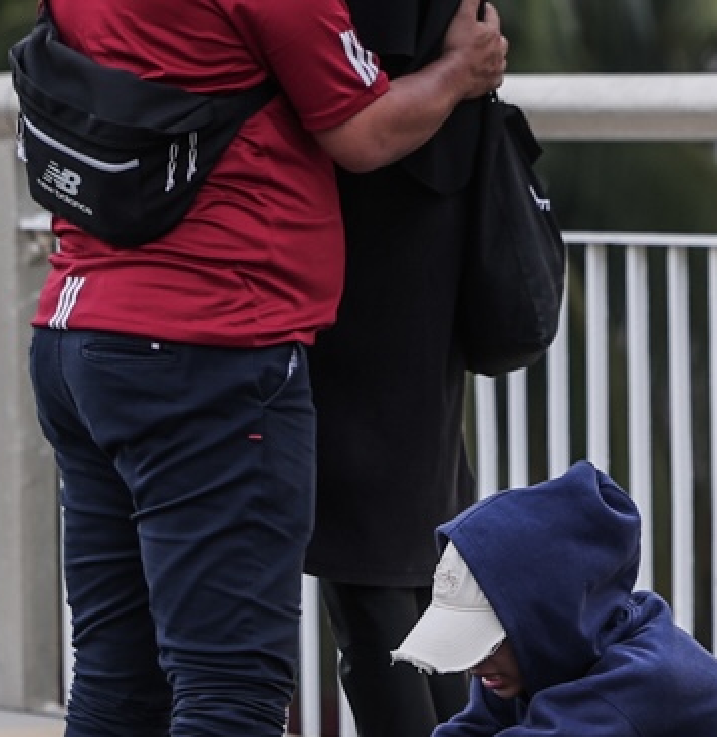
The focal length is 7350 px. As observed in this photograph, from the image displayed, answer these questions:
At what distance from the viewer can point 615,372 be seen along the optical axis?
14491 mm

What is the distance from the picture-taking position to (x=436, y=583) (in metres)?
9.05

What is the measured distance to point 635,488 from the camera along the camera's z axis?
45.5ft

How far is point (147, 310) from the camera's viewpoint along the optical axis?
31.0 feet

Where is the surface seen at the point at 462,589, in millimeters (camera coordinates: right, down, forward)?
(127, 269, 8955)

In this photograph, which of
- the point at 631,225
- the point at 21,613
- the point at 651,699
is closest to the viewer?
the point at 651,699

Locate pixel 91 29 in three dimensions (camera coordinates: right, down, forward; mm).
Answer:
(-347, -441, 9537)

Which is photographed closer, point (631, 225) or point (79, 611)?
point (79, 611)

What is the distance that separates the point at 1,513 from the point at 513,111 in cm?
532

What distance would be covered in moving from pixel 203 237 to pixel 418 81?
401 mm

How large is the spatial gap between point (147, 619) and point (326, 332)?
24.0 inches

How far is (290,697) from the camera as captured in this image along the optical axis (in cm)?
982

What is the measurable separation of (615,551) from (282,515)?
0.66m

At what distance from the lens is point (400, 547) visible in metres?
10.2

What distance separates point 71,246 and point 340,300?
0.52 m

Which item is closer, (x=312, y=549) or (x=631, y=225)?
(x=312, y=549)

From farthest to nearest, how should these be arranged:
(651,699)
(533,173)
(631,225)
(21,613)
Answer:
1. (631,225)
2. (21,613)
3. (533,173)
4. (651,699)

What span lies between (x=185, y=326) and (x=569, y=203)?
39267 mm

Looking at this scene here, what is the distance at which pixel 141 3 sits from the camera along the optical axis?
9389 millimetres

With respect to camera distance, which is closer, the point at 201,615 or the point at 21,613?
the point at 201,615

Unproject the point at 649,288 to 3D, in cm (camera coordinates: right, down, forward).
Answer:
(59, -16, 1491)

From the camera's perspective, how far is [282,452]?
9531 mm

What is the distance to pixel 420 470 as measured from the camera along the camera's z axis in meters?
10.3
